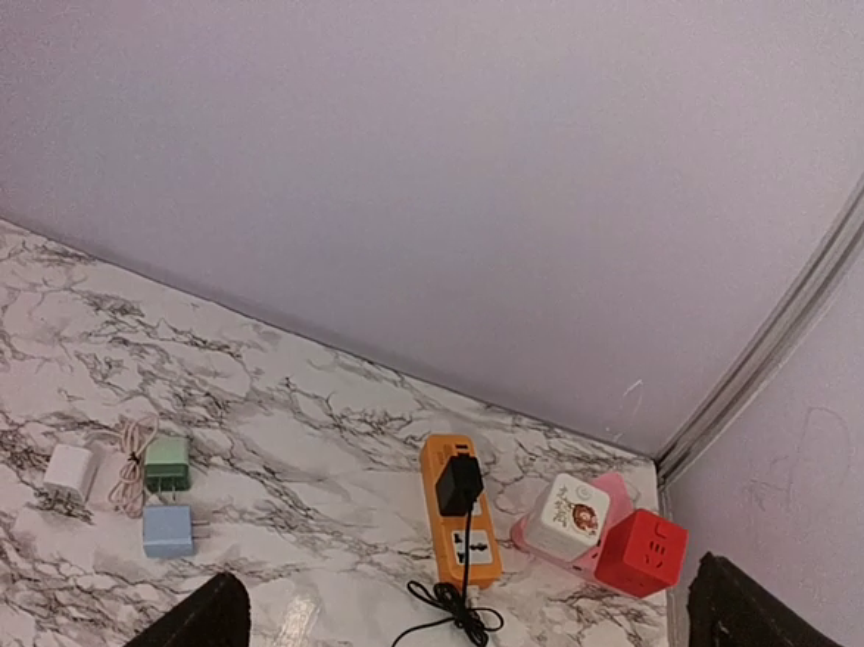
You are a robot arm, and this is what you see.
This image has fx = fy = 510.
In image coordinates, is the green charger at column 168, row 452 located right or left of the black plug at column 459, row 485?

left

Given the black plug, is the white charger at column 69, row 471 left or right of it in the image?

left

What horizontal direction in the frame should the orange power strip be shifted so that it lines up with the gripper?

left

